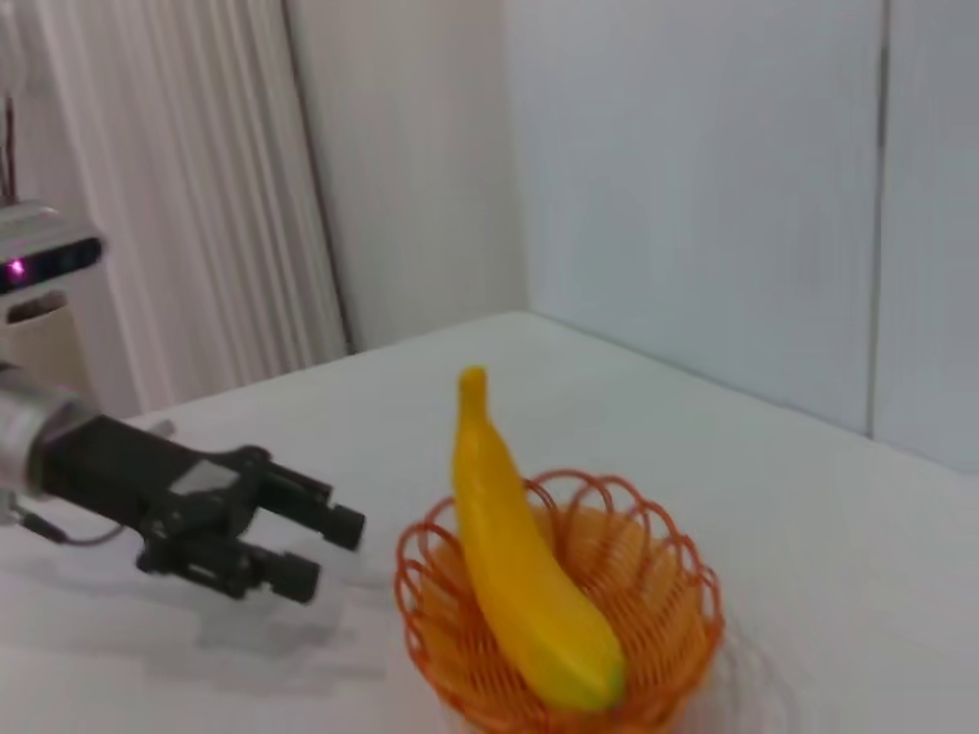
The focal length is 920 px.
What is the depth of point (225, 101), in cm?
147.6
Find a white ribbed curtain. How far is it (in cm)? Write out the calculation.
Pixel: (182, 198)
Edge pixels: (89, 206), (306, 152)
Apparent size = √((306 - 89)² + (206 - 152)²) = 224 px
Actual size ≈ 35.1 cm
Distance from the camera = focal length · actual size / apparent size = 920 · 35.1 / 224 = 144.2 cm
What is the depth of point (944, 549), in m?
0.44
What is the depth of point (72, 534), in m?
0.57
